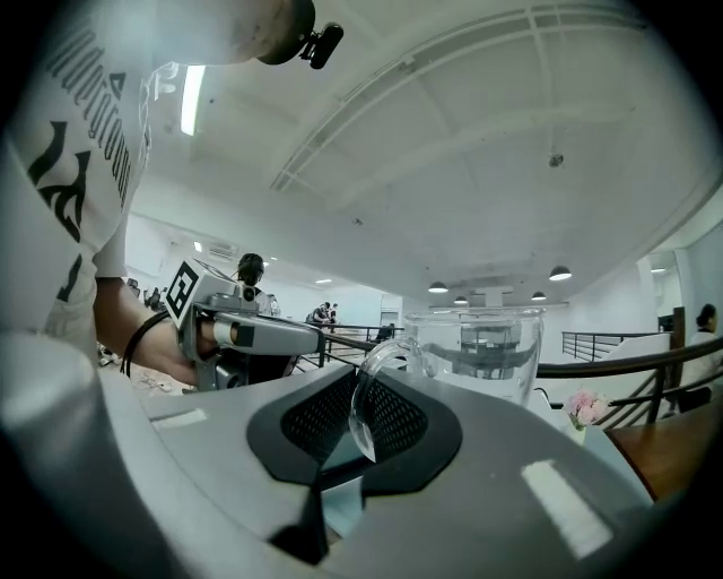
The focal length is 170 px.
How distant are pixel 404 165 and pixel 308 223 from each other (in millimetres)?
2182

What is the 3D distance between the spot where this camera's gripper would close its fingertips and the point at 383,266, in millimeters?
4924

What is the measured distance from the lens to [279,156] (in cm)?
213.9

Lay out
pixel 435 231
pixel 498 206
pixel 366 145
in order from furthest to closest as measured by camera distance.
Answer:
pixel 435 231 > pixel 498 206 > pixel 366 145

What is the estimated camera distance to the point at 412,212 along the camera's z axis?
11.558 ft

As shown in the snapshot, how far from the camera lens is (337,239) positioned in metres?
3.90

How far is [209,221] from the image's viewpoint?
89.97 inches

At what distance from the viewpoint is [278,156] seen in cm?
213.9

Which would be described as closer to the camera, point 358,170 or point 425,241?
point 358,170

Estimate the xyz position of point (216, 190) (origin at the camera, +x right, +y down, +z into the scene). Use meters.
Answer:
(-2.605, -1.647, 2.239)

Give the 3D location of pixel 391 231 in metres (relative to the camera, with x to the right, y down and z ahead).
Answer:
(0.734, -1.352, 4.283)

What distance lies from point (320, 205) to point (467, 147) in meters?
2.91

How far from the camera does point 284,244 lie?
322.0cm

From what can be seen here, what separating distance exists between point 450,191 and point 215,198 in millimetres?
4301

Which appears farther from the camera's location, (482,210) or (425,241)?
(425,241)

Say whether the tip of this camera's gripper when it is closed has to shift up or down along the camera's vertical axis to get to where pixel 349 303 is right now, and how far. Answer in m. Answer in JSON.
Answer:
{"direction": "down", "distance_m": 0.704}

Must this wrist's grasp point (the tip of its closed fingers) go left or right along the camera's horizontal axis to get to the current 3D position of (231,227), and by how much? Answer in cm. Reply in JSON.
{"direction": "left", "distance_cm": 237.1}

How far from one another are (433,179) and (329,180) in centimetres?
187.1

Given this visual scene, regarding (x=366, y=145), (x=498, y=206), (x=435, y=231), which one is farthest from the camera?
(x=435, y=231)

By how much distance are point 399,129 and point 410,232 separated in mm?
2624

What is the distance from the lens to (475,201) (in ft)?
9.41

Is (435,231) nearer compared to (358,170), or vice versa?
(358,170)

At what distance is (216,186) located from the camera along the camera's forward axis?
7.274ft

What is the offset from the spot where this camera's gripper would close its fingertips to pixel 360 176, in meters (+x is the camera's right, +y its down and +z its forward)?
(-0.032, -1.955, 2.655)

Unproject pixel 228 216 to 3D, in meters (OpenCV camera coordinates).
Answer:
(-2.413, -1.199, 2.479)

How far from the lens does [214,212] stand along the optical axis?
7.564 feet

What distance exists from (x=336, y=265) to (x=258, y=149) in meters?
2.82
